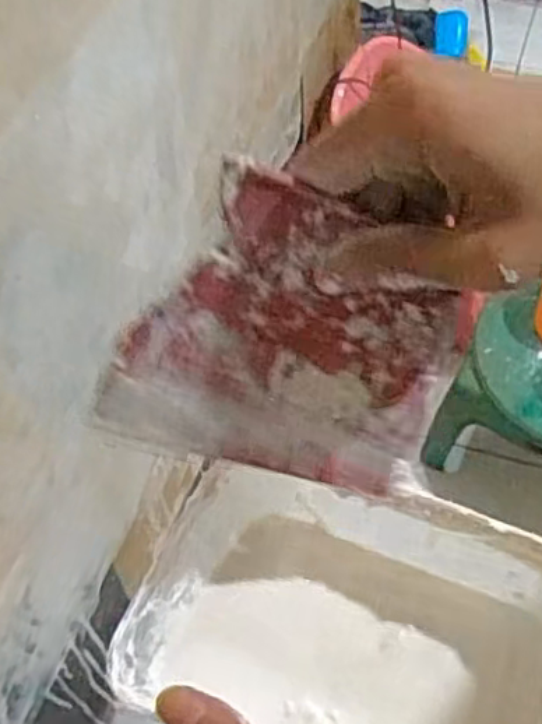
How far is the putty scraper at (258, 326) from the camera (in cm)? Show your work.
Edges: (99, 384), (421, 484)
Real size ≈ 12.2 cm
Size in the image = √((421 - 99)² + (484 - 384)²) = 337 px
Focal length ≈ 850 px
Depth = focal length · real size / size in the image = 850 · 12.2 / 337 = 30.8 cm
